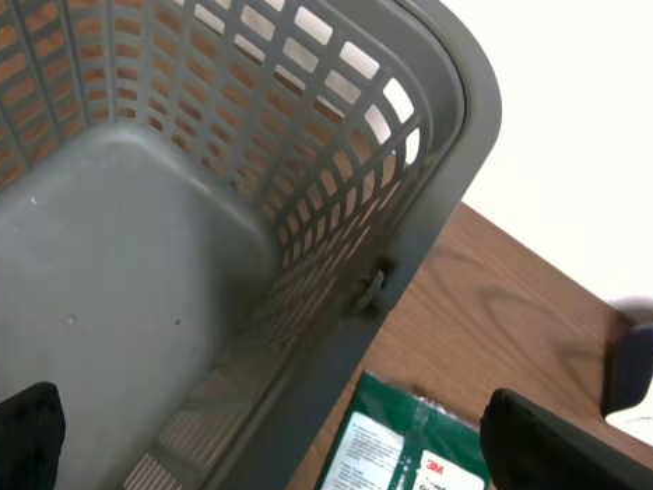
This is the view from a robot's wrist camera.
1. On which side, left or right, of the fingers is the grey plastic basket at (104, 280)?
left
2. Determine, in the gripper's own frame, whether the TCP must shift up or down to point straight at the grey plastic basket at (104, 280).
down
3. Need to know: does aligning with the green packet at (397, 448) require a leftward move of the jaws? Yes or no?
no
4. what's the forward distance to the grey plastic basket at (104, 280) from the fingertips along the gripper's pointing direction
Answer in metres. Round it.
approximately 0.27 metres
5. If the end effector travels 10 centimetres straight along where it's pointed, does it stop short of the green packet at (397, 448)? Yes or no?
yes
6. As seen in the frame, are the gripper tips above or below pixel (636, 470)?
above
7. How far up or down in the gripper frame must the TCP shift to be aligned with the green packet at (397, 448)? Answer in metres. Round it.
down by 0.26 metres
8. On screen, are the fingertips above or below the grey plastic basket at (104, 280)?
below
